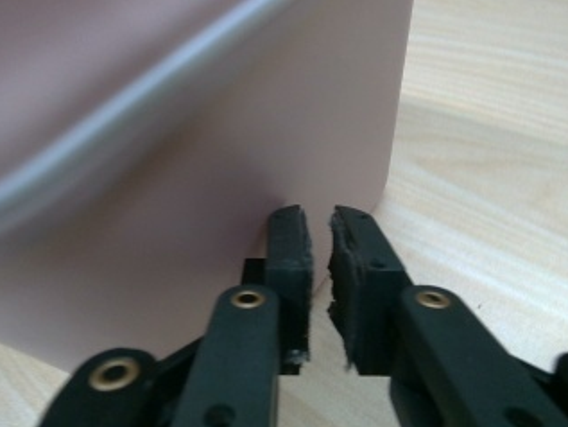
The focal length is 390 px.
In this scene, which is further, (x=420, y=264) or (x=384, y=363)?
(x=420, y=264)

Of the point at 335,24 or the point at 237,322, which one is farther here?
the point at 335,24

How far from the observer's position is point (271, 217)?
0.317 ft

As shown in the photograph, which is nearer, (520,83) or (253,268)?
(253,268)

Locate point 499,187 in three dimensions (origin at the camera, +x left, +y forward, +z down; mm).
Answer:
(-107, 193, -13)

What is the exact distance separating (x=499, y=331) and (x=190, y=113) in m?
0.15

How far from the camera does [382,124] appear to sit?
0.504 feet

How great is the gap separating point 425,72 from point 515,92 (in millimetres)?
55

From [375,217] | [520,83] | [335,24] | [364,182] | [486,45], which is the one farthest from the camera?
[486,45]

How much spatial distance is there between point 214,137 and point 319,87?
3.2 cm

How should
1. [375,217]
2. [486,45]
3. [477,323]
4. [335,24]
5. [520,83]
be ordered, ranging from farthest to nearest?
[486,45] > [520,83] > [375,217] > [335,24] > [477,323]

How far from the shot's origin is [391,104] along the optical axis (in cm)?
15.3

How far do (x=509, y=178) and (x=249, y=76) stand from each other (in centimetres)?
17.2

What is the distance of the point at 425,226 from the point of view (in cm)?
18.4

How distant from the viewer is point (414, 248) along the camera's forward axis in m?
0.18

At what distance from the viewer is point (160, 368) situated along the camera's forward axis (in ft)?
0.20

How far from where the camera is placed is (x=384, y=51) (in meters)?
0.11

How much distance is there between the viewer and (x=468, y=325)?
6.2cm

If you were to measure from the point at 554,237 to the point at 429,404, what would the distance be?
0.15 metres

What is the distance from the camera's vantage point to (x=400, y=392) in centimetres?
7.1

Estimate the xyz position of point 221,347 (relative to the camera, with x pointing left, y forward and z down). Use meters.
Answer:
(0.009, 0.058, 0.020)

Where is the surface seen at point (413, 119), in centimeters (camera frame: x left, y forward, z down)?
(-7.6, 22.9, -5.5)

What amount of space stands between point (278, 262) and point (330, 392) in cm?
9.2
